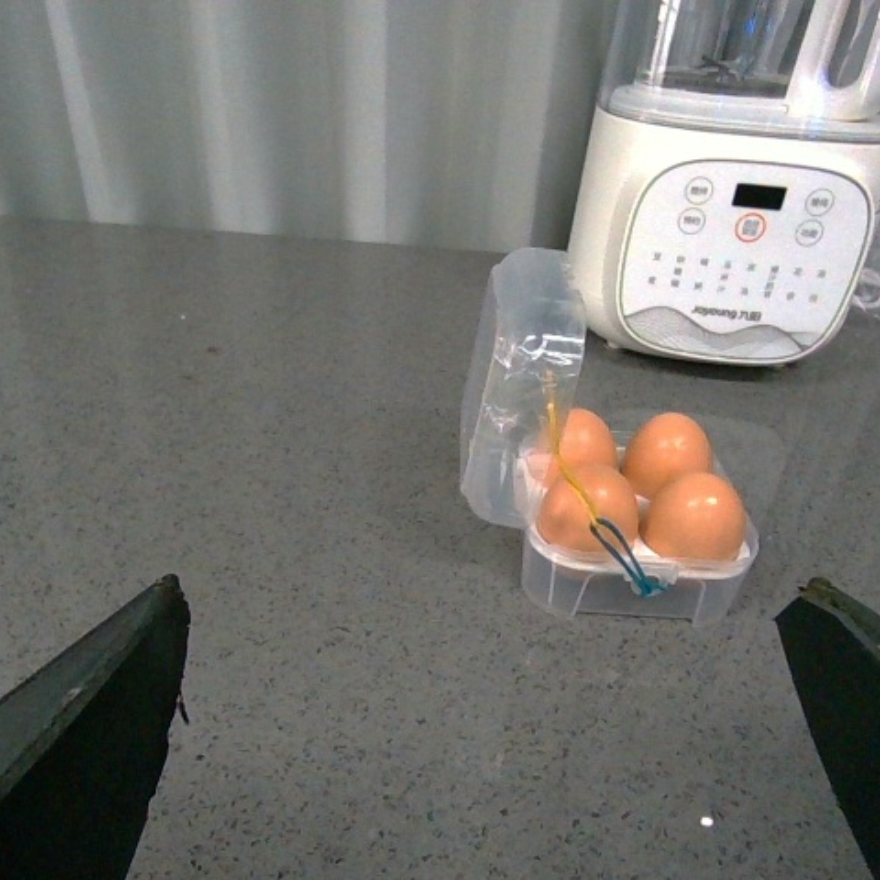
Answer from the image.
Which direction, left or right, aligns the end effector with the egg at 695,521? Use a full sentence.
In this image, the egg at 695,521 sits on the gripper's right.
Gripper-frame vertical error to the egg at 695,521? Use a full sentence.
For the arm to point straight at the egg at 695,521, its up/down shift in the end effector's frame is 4.2 inches down.
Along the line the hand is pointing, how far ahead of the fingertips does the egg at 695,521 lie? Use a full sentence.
Depth-wise, along the approach, the egg at 695,521 lies in front of the fingers by 6.6 inches.
